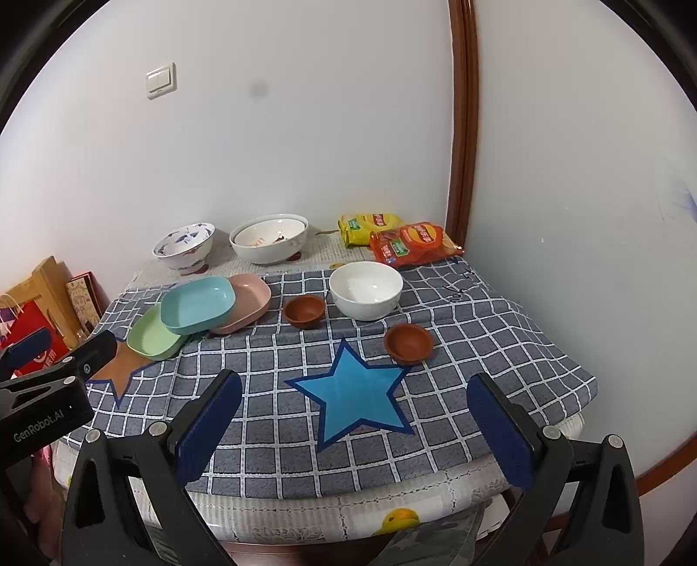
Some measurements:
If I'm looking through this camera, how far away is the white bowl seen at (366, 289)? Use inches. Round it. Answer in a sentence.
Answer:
The white bowl seen at (366, 289) sits 19 inches from the camera.
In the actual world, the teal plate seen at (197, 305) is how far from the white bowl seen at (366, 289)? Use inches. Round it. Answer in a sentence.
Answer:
A straight line from the teal plate seen at (197, 305) to the white bowl seen at (366, 289) would be 13 inches long.
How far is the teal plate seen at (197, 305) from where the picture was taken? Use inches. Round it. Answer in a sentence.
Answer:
Measured from the camera, the teal plate seen at (197, 305) is 17 inches away.
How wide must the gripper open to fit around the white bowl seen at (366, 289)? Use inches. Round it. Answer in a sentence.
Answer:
The breadth of the white bowl seen at (366, 289) is about 5 inches.
